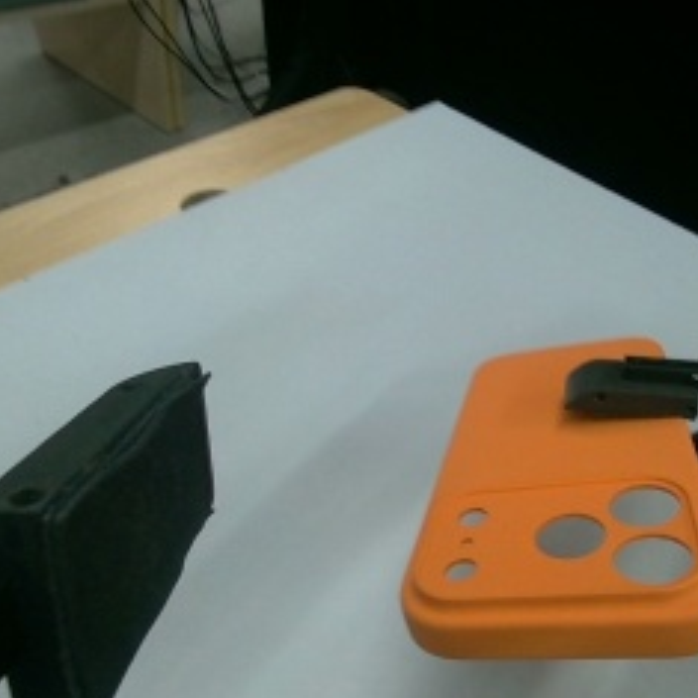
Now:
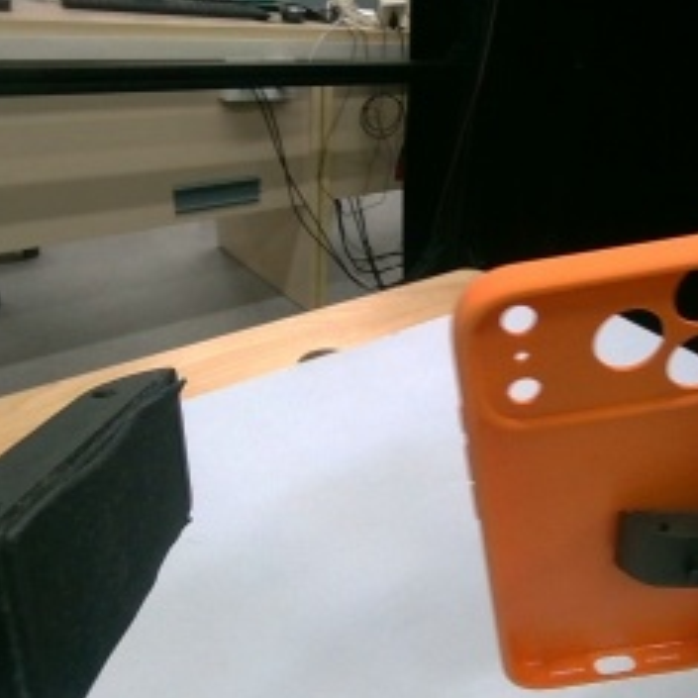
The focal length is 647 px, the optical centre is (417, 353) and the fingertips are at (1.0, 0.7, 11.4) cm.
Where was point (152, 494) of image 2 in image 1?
[182, 484]
